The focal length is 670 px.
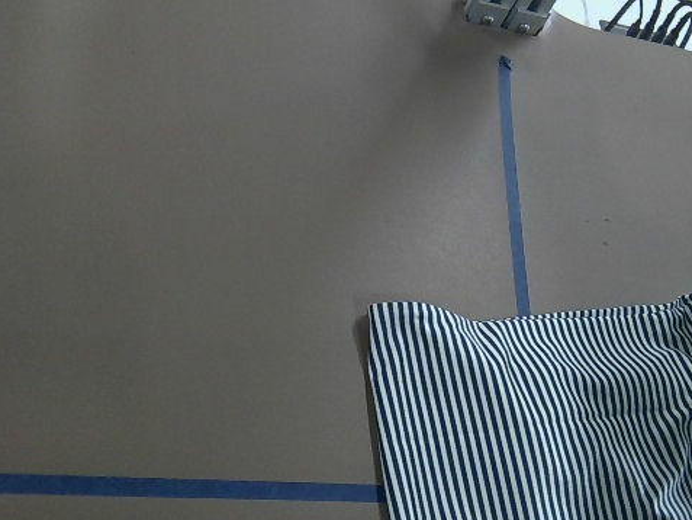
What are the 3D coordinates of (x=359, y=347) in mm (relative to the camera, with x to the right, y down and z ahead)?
(8, 55, 424)

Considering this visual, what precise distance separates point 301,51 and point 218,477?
309 mm

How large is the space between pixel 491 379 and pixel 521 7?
307mm

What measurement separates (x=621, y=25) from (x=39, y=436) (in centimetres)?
64.0

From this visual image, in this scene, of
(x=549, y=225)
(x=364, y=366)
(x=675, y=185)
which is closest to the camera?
(x=364, y=366)

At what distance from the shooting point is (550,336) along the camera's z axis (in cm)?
45.5

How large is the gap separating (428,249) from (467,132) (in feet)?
0.356

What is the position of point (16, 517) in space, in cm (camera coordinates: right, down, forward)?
(-16.7, 13.1, 34.7)

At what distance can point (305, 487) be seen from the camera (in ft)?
1.253

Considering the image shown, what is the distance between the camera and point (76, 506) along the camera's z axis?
0.355 m

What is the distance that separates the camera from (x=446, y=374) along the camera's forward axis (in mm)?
423

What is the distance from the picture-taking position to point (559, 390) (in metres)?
0.436

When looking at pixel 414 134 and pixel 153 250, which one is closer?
pixel 153 250

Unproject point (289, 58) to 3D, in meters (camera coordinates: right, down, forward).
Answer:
(-0.041, -0.147, 0.507)

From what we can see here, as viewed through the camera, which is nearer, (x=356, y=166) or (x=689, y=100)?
(x=356, y=166)

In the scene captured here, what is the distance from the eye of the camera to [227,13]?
1.679 feet

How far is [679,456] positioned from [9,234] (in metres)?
0.445

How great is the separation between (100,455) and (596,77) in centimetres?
47.9

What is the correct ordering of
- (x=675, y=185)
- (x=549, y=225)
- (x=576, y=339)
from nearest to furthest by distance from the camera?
(x=576, y=339), (x=549, y=225), (x=675, y=185)

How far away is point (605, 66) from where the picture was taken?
0.580 metres

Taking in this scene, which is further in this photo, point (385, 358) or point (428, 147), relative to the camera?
point (428, 147)

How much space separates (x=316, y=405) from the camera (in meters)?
0.403

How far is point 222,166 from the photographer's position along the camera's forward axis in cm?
45.8
